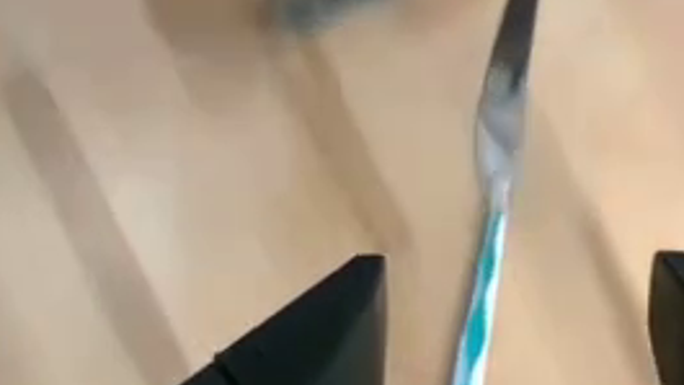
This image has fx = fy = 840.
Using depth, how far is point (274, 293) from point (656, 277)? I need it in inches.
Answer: 9.9 in
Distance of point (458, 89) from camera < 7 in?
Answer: no
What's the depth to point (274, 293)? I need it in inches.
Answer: 13.5 in
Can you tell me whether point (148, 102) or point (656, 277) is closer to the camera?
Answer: point (656, 277)
